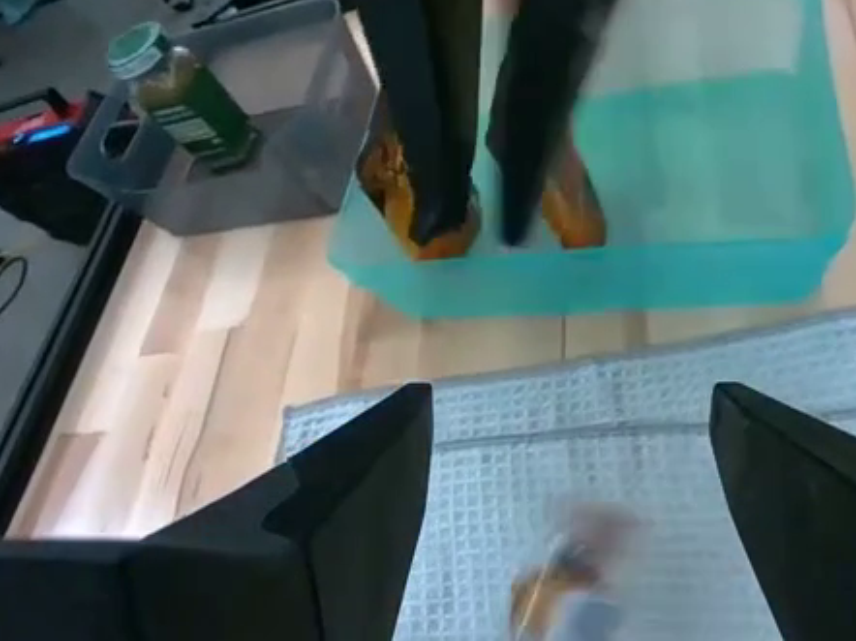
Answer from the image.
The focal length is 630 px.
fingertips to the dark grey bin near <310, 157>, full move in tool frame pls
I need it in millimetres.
145 to the left, 3 up and 315 forward
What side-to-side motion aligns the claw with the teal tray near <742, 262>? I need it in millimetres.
90 to the right
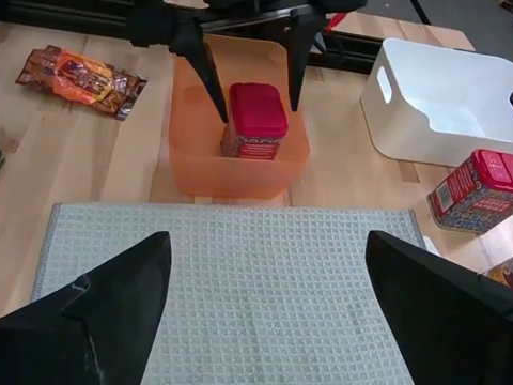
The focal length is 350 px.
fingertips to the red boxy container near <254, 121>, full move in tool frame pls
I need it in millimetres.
2 to the left, 5 up and 208 forward
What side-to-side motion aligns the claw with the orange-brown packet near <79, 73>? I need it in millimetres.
201 to the left
